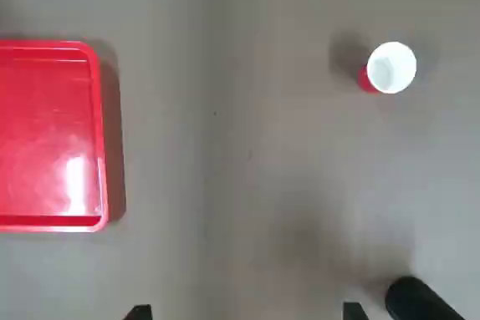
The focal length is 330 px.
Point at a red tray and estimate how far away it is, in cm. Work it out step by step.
Position in the image: (53, 170)
Edges: (53, 41), (53, 231)
Size in pixels = 231 - 41 = 190 px
True size ≈ 32.8 cm
Depth = focal length * true size / size in pixels = 330 * 32.8 / 190 = 57.0 cm
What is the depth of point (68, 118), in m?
0.584
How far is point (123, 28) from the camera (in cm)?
56.0
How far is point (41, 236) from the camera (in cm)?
62.0
